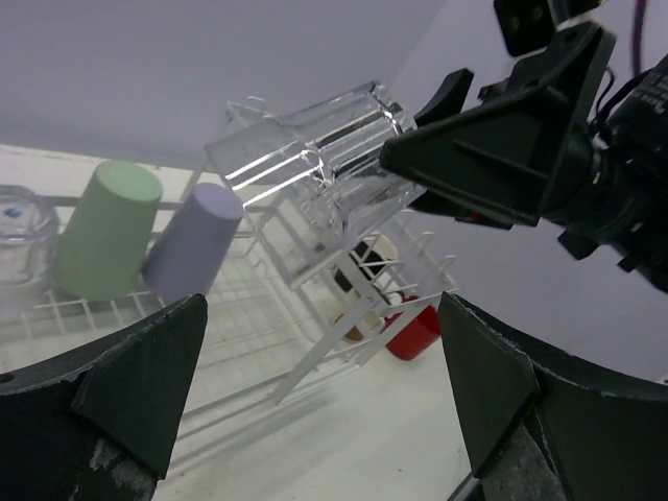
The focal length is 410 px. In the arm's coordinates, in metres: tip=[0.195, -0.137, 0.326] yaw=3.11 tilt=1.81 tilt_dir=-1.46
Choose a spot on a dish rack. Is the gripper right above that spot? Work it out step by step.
Dish rack: pixel (272, 349)
Spot straight below the gripper: below the image
Offset right in the image ≈ 0.102 m
Offset up in the image ≈ 0.302 m
Image right, in the arm's axes = (cos(yaw), sin(yaw)) = (cos(3.11), sin(3.11)) = (-1.000, 0.032)
Image up, in the arm's axes = (-sin(yaw), cos(yaw)) = (-0.032, -1.000)
Move = offset right * image right + offset up * image up = 0.102 * (-1.000, 0.032) + 0.302 * (-0.032, -1.000) = (-0.112, -0.299) m
Target = tip + move = (0.195, -0.137) + (-0.112, -0.299) = (0.083, -0.436) m
Length of the move = sqrt((-0.112)^2 + (-0.299)^2) = 0.319 m
Lined up (within 0.02 m)? 0.319 >= 0.02, so no
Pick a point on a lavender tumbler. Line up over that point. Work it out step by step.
Lavender tumbler: pixel (184, 261)
Spot straight below the gripper: below the image
Offset right in the image ≈ -0.056 m
Offset up in the image ≈ 0.266 m
Image right, in the arm's axes = (cos(yaw), sin(yaw)) = (cos(3.11), sin(3.11)) = (-1.000, 0.032)
Image up, in the arm's axes = (-sin(yaw), cos(yaw)) = (-0.032, -1.000)
Move = offset right * image right + offset up * image up = -0.056 * (-1.000, 0.032) + 0.266 * (-0.032, -1.000) = (0.047, -0.268) m
Target = tip + move = (0.195, -0.137) + (0.047, -0.268) = (0.242, -0.405) m
Length of the move = sqrt(0.047^2 + (-0.268)^2) = 0.272 m
Already lined up (within 0.02 m)? 0.272 >= 0.02, so no
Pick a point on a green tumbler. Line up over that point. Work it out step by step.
Green tumbler: pixel (100, 249)
Spot straight below the gripper: below the image
Offset right in the image ≈ -0.128 m
Offset up in the image ≈ 0.219 m
Image right, in the arm's axes = (cos(yaw), sin(yaw)) = (cos(3.11), sin(3.11)) = (-1.000, 0.032)
Image up, in the arm's axes = (-sin(yaw), cos(yaw)) = (-0.032, -1.000)
Move = offset right * image right + offset up * image up = -0.128 * (-1.000, 0.032) + 0.219 * (-0.032, -1.000) = (0.121, -0.223) m
Target = tip + move = (0.195, -0.137) + (0.121, -0.223) = (0.316, -0.360) m
Length of the move = sqrt(0.121^2 + (-0.223)^2) = 0.254 m
Already lined up (within 0.02 m)? 0.254 >= 0.02, so no
